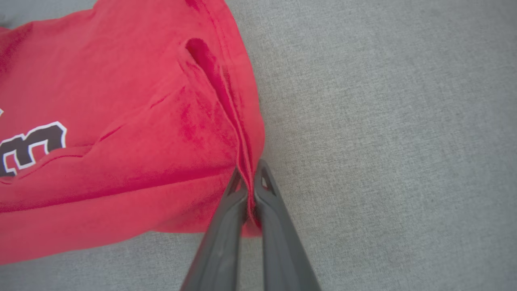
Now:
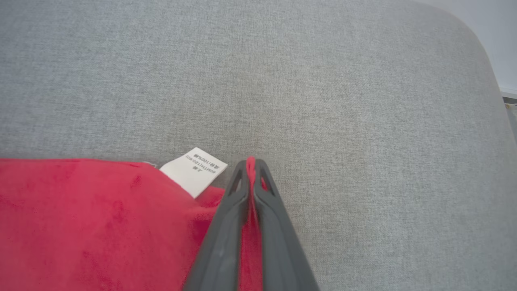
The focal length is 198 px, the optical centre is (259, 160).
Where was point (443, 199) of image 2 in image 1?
[407, 0]
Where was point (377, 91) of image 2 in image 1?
out of view
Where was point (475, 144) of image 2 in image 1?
out of view
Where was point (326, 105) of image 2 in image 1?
out of view
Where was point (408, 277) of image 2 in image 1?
[387, 63]
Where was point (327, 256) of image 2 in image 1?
[298, 62]
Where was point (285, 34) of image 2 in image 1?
out of view
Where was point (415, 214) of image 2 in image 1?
[378, 15]
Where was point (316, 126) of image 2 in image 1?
out of view
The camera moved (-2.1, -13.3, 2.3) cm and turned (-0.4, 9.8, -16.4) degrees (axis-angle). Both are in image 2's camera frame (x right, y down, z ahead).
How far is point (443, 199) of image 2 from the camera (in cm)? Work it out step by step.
In image 1: (407, 0)
Lens distortion: too large to triangulate
Depth ~ 15.8 cm
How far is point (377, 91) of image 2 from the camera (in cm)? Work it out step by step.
In image 1: out of view, so can't triangulate
Depth ~ 17.0 cm
